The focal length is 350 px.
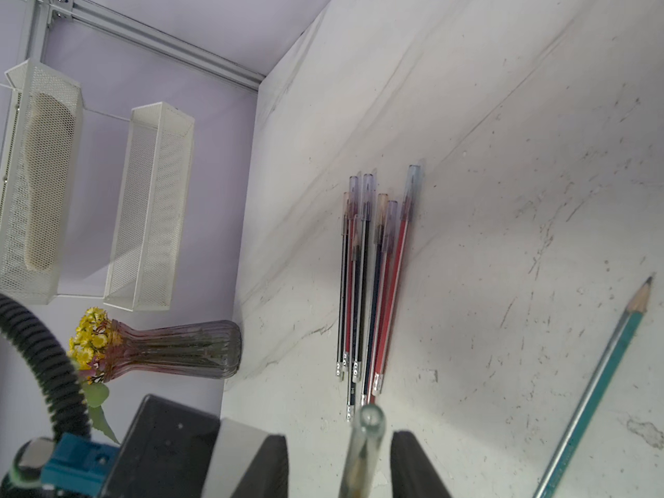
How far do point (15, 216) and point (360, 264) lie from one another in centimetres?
49.3

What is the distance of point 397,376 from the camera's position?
304 mm

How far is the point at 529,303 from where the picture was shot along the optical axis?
215 millimetres

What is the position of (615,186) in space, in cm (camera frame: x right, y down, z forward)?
(15.1, -3.1, 18.5)

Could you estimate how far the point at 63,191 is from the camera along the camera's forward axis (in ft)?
1.790

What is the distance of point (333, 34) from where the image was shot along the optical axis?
0.494 m

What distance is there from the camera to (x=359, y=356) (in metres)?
0.348

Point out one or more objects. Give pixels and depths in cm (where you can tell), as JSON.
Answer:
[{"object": "clear protective cover", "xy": [362, 450]}, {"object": "green pencil", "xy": [582, 418], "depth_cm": 18.0}]

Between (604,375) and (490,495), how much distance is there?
10.4 centimetres

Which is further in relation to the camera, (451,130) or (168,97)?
(168,97)

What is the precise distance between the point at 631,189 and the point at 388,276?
0.609ft

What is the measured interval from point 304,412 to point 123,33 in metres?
0.717

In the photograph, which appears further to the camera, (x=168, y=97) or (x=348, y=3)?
(x=168, y=97)

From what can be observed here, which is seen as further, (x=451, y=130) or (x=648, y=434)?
(x=451, y=130)

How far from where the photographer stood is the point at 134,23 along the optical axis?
0.674 m

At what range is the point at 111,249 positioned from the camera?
66.0cm

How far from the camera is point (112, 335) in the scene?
1.882 ft

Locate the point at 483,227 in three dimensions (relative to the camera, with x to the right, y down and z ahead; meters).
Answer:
(0.109, -0.014, 0.250)
